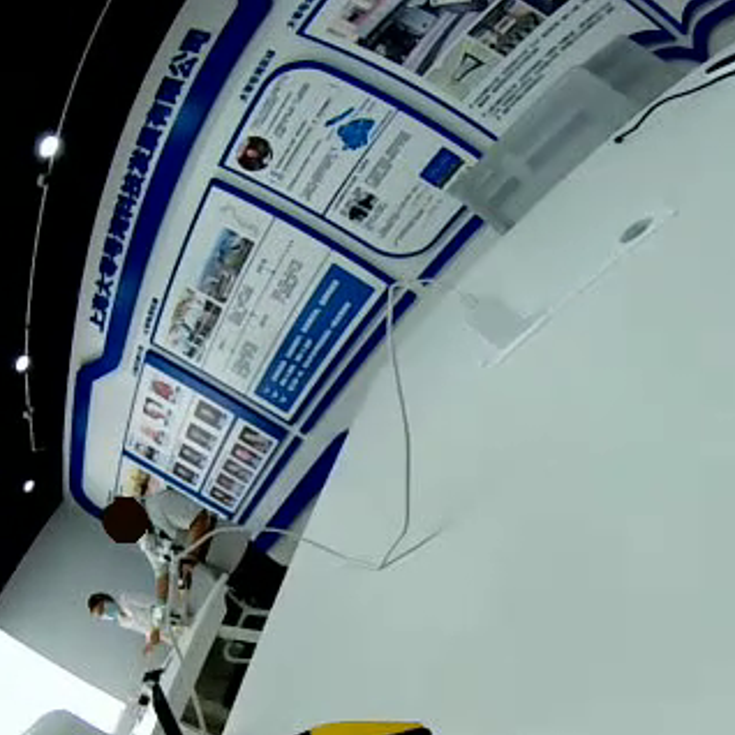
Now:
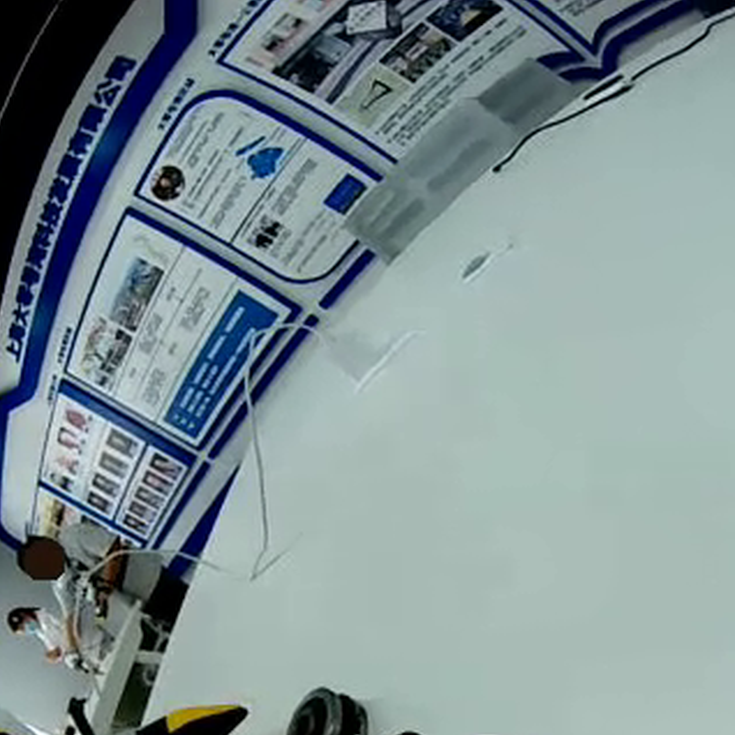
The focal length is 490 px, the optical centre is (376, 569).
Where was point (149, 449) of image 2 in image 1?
[238, 422]
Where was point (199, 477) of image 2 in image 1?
[290, 452]
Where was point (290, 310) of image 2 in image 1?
[386, 285]
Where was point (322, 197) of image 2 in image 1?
[417, 170]
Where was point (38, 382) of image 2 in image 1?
[123, 353]
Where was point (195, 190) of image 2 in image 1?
[283, 161]
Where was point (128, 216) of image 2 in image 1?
[213, 187]
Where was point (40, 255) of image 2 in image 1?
[122, 226]
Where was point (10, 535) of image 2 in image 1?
[92, 503]
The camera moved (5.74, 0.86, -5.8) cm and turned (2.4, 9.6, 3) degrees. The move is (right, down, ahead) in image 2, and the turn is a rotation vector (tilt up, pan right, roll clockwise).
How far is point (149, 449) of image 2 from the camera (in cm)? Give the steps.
Same point in image 1: (238, 422)
Lens distortion: too large to triangulate
Depth by eye ≈ 281.2 cm
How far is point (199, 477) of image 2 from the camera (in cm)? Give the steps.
Same point in image 1: (290, 452)
Lens distortion: too large to triangulate
Depth by eye ≈ 296.9 cm
